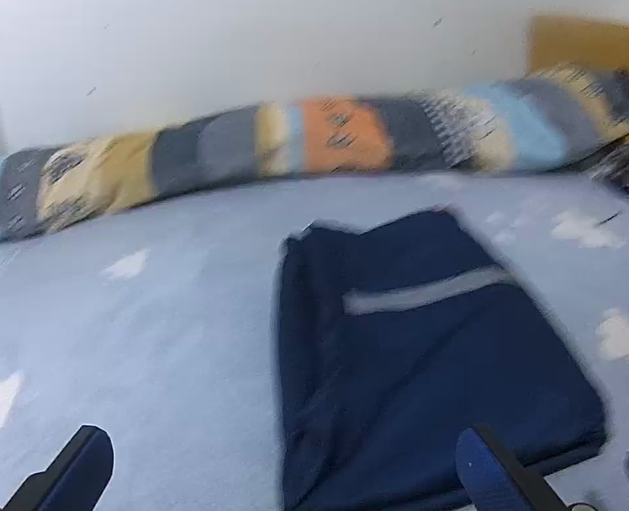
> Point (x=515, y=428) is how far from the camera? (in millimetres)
261mm
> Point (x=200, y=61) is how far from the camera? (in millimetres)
1095mm
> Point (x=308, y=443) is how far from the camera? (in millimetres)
277mm
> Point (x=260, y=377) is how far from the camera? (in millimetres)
377mm
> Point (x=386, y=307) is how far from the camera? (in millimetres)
381mm
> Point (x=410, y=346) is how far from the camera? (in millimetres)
343mm
